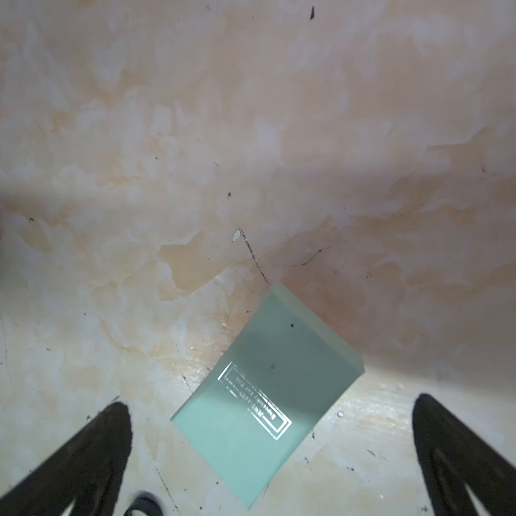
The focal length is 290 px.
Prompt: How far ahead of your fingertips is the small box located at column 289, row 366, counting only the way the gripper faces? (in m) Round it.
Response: The small box located at column 289, row 366 is 0.03 meters ahead.

